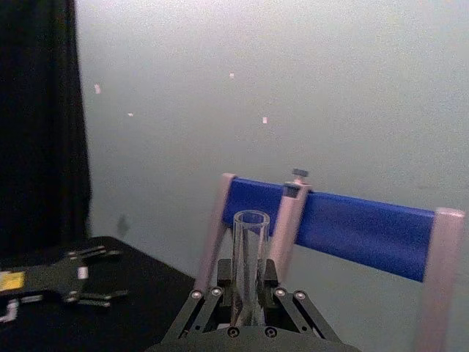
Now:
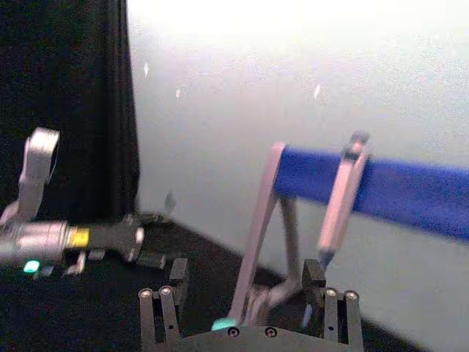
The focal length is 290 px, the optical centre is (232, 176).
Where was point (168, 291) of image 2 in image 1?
on the gripper
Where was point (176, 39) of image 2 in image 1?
[128, 60]
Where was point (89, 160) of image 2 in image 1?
[33, 182]
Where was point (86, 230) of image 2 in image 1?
[20, 274]
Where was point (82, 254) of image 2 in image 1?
[14, 300]
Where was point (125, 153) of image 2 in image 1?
[74, 175]
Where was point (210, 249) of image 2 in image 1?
[164, 276]
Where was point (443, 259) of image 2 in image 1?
[380, 282]
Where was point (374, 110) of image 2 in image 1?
[316, 141]
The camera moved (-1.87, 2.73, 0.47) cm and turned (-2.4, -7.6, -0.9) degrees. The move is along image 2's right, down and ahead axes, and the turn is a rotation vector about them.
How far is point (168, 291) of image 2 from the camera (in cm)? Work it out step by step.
Same point in image 1: it moves with the camera, so can't triangulate
Depth: about 13.6 cm
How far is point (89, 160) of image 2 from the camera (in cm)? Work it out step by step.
Same point in image 1: (33, 182)
Lens distortion: small
With the camera's turn undone = (33, 182) rotated by (2.4, 7.6, 0.9) degrees = (85, 167)
Shift in y = 167 - 160 = 7 px, too small to triangulate
Depth: about 98.0 cm
